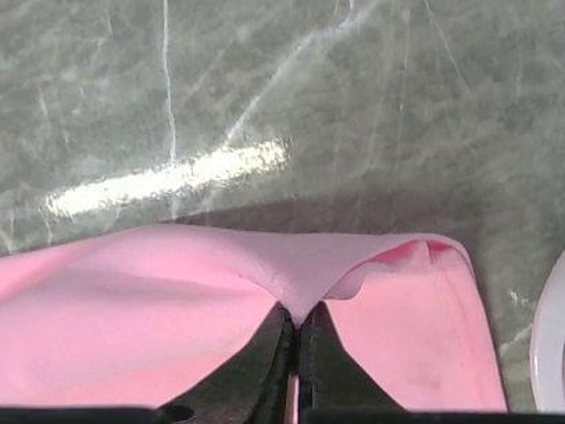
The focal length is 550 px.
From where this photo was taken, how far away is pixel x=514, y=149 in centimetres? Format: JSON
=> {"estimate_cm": 25.8}
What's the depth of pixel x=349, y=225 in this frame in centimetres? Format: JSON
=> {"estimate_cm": 28.1}
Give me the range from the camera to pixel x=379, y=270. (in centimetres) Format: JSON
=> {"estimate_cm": 27.2}
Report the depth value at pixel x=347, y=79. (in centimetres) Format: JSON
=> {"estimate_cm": 27.3}
